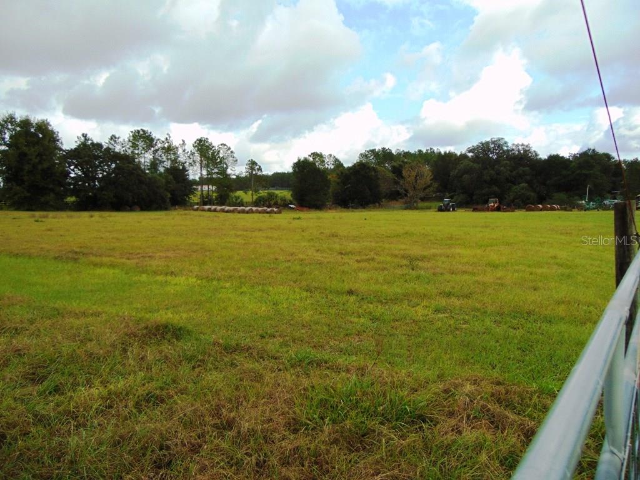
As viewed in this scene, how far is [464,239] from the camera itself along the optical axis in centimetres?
1419

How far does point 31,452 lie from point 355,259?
7.85 m

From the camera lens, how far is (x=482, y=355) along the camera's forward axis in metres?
4.10

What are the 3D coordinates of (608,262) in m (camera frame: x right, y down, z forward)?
(7.09, 0.55, 9.88)

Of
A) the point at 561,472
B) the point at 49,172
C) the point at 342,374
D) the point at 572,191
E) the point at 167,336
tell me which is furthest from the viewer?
the point at 572,191

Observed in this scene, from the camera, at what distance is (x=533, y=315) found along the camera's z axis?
217 inches

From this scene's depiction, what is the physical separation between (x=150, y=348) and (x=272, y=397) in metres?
1.67

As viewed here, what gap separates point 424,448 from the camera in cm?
262

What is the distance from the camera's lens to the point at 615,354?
3.97ft

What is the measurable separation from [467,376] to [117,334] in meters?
3.62

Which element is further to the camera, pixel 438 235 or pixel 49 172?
pixel 49 172

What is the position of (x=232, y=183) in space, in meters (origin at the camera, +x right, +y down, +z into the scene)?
(-14.05, -9.11, 64.81)

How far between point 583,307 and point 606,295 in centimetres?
122

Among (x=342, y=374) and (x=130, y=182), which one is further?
(x=130, y=182)

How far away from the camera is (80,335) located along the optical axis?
4.44m

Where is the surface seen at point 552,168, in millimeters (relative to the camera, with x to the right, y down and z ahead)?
(42614, -13099, 73625)

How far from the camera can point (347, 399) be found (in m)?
3.10

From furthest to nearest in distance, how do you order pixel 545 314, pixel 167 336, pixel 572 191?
pixel 572 191, pixel 545 314, pixel 167 336

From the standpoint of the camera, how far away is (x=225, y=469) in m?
2.43

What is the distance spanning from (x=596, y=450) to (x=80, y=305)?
6.19m

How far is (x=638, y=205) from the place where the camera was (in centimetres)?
3744

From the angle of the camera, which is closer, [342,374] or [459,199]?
[342,374]

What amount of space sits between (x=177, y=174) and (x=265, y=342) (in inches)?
2478
